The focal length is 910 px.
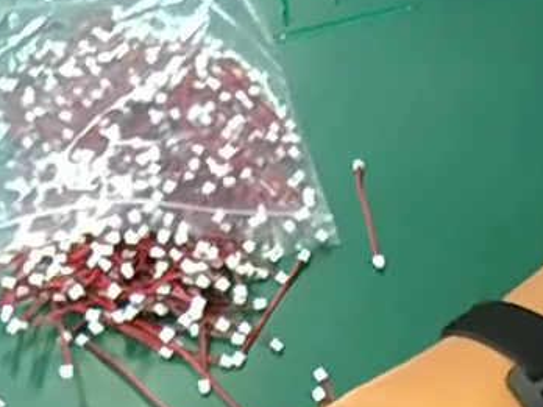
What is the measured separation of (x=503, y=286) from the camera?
0.37 metres

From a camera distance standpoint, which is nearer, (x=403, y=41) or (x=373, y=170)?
(x=373, y=170)

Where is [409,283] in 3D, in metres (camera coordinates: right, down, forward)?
(0.057, 0.033, 0.372)

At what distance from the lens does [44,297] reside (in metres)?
0.36

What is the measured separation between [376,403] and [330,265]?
0.10 meters

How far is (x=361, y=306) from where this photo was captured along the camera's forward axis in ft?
1.21

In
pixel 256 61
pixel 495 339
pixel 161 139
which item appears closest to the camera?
pixel 495 339

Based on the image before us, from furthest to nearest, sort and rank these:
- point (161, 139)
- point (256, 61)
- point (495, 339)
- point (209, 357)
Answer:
point (256, 61) > point (161, 139) > point (209, 357) > point (495, 339)

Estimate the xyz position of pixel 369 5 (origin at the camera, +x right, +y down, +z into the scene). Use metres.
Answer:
(0.051, -0.103, 0.472)

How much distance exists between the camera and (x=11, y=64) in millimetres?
448

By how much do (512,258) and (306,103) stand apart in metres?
0.12

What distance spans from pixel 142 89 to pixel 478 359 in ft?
0.68

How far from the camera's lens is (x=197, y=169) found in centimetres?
39.0

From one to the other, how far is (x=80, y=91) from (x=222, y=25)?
0.270ft

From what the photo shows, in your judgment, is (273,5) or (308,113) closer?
(308,113)

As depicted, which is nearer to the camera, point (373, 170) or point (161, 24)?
point (373, 170)

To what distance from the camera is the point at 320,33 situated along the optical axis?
18.10 inches

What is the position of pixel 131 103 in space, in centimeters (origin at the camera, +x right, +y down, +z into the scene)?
(-6.1, -4.4, 41.3)

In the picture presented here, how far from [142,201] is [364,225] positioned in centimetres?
9.3

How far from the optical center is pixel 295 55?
44.6 cm

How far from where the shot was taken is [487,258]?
0.38m

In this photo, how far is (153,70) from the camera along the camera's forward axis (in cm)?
42.3

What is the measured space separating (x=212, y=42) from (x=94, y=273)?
14.5 centimetres
